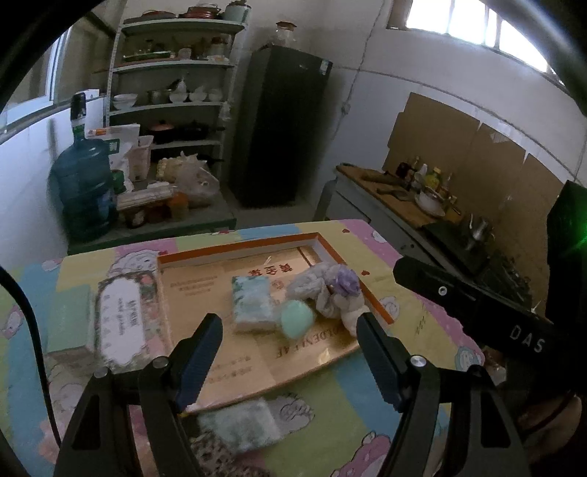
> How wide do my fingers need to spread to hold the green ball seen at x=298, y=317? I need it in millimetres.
Maybe 42 millimetres.
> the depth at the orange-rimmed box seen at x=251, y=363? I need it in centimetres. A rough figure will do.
It's 24 centimetres away.
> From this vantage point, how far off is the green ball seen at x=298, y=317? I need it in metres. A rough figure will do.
Looks like 0.26 metres.
